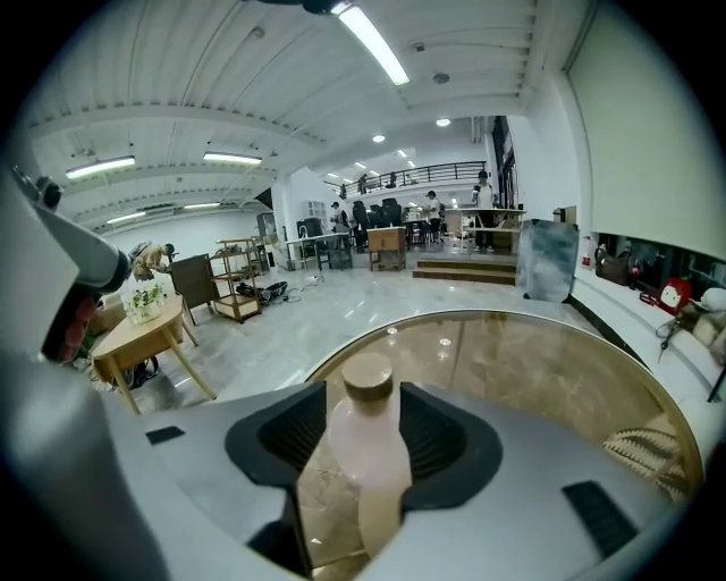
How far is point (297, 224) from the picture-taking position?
4.16m

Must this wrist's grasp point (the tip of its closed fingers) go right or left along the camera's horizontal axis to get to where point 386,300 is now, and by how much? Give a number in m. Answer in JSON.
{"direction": "right", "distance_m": 0.238}

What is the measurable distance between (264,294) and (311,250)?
103.66 inches

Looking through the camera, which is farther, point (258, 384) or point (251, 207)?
point (251, 207)

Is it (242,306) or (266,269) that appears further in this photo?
(266,269)

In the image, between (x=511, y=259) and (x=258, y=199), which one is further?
(x=258, y=199)

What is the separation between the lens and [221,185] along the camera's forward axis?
338.3cm

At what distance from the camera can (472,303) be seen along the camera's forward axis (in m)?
1.41

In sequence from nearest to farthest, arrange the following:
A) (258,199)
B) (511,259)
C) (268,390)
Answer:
(268,390) < (511,259) < (258,199)

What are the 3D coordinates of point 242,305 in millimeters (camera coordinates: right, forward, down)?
(-1189, 1484, 90)

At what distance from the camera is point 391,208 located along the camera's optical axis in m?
3.25

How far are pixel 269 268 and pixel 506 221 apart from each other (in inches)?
215.67

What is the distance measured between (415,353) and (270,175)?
521.1cm

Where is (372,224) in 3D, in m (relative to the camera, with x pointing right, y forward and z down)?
(0.223, 3.872, -1.715)

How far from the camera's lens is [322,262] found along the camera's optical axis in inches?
155.25

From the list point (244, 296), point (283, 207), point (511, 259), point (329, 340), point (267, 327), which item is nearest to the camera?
point (329, 340)

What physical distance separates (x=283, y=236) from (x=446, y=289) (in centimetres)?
429.1

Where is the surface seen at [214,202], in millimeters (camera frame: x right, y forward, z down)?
(-4476, 3839, -2846)

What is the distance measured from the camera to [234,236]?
4.44 meters

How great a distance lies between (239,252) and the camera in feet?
4.65

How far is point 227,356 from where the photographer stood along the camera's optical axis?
38.04 inches

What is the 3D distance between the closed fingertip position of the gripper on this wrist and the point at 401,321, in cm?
25.5

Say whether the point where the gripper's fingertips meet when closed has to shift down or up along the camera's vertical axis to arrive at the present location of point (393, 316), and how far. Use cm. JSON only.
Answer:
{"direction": "down", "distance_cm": 10.3}

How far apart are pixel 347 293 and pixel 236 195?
5.08m

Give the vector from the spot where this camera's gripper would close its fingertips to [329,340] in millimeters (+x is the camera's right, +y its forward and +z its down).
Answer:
(-216, 1002, 242)

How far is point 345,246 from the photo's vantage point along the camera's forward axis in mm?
3623

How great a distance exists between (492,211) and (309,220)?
3.96 metres
